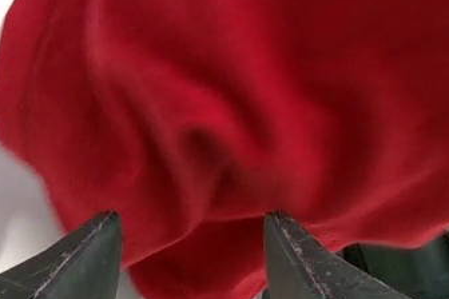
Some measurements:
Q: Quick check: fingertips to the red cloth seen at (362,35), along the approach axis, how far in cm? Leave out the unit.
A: 2.8
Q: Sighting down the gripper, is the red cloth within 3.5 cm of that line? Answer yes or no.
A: No
